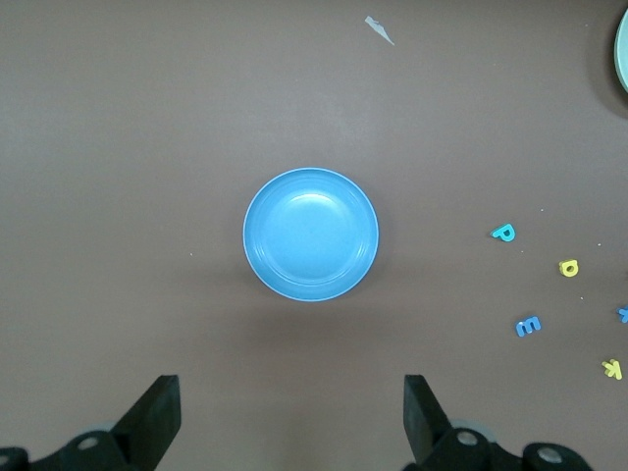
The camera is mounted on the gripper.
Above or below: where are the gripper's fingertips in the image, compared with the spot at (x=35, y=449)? Above.
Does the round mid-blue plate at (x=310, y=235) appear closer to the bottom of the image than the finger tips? Nope.
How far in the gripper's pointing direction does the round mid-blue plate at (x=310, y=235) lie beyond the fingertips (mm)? 414 millimeters.
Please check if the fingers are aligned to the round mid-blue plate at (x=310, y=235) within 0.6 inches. Nope.
